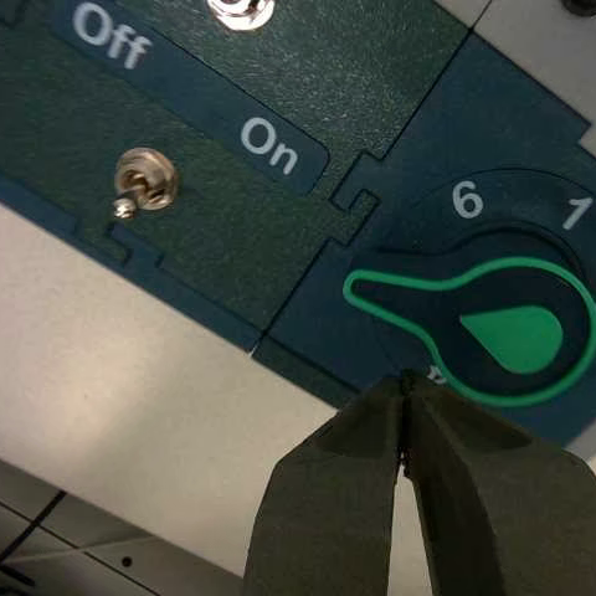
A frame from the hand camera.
Q1. If this image were shown on a transparent display and viewed from its back, is the toggle switch to the left or right of the knob?
A1. Right.

Q2. With pixel columns counted from the left edge, is the centre column minus the toggle switch's column negative or positive?
A2. Positive.

Q3. In a Cartesian frame with y pointing up over the image, would subtracting the y of the toggle switch from the y of the knob give a negative or positive number?
A3. Negative.

Q4. Ranked by vertical place in the image, with rank 1 nearest the top edge, which of the knob or the toggle switch has the lower-numbered rank?
A4. The toggle switch.

